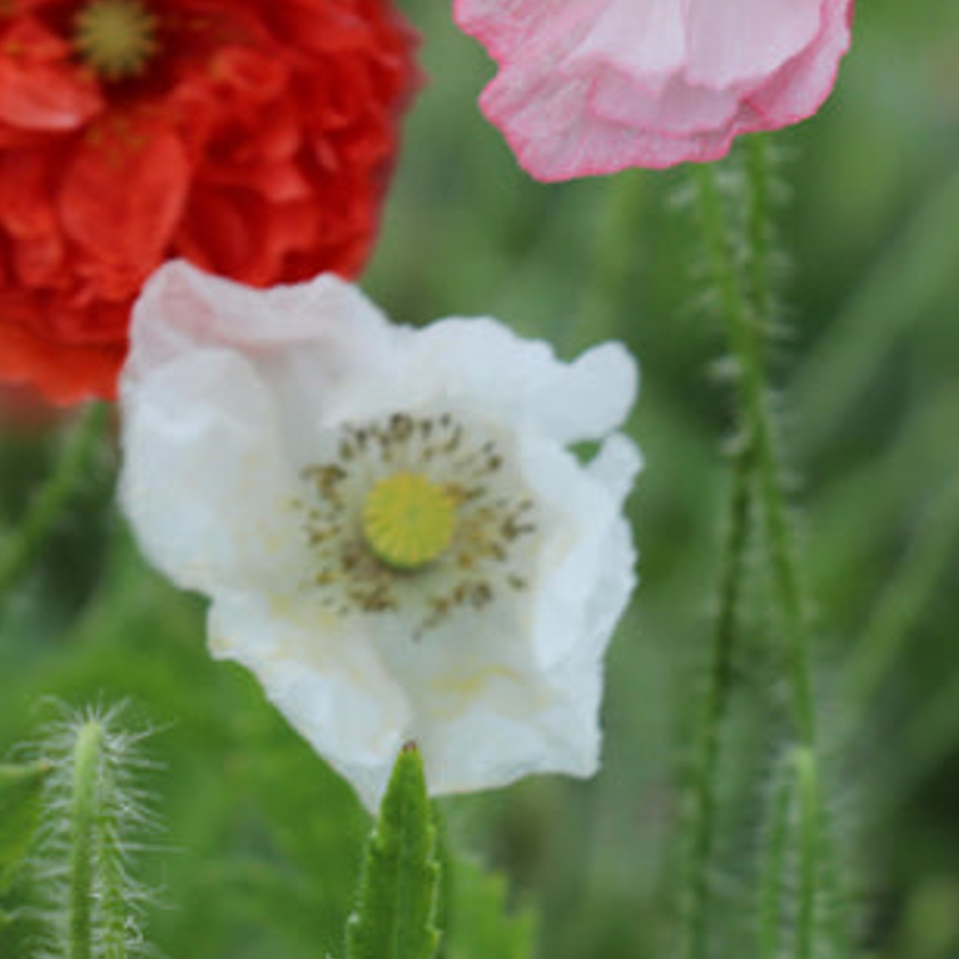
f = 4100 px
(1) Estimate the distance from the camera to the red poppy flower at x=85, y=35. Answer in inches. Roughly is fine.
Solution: The depth is 15 inches.
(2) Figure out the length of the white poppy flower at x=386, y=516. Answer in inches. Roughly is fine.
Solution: About 2 inches.
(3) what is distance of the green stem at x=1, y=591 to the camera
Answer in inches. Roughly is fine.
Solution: Roughly 16 inches.
